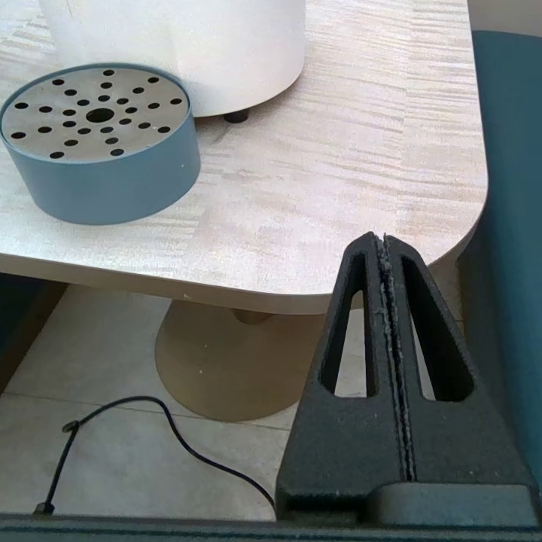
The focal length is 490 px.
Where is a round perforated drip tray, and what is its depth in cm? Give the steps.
Position in the image: (100, 111)
Endpoints: (2, 114), (187, 114)
Apparent span = 187 - 2 = 185 px
Real span ≈ 11.7 cm
Distance = focal length × real span / apparent span = 490 × 11.7 / 185 = 31.0 cm
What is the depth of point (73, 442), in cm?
96.1
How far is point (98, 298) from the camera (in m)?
1.182
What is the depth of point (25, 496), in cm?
89.4
